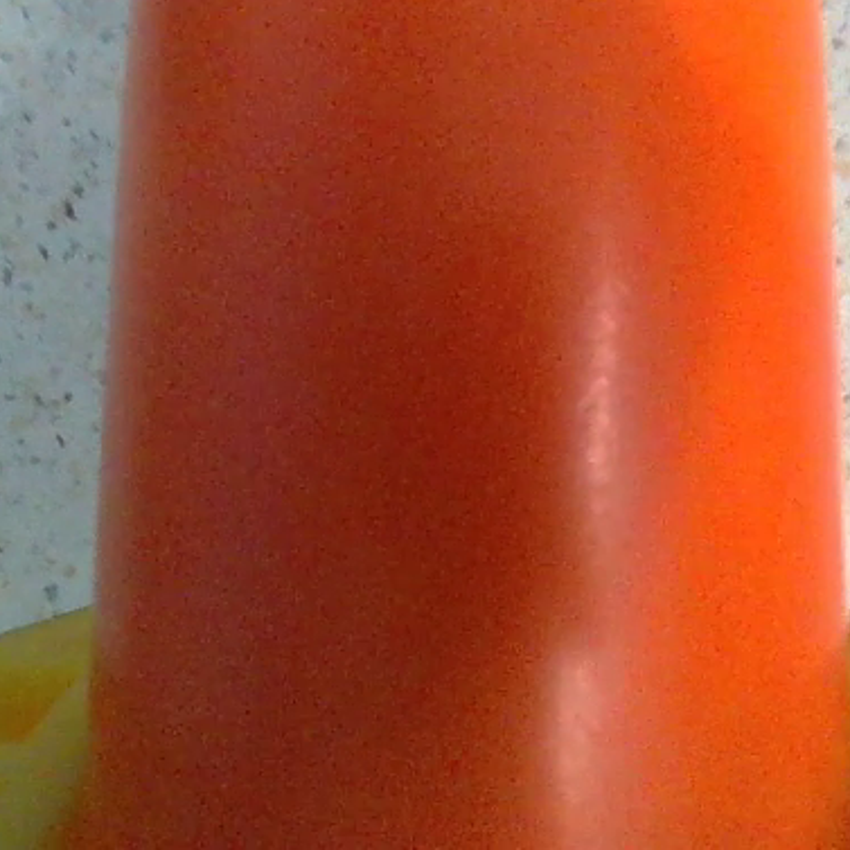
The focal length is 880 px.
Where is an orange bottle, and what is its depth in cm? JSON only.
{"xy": [470, 567], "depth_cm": 4.9}
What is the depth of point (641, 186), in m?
0.053
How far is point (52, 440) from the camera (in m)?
0.160
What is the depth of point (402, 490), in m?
0.050
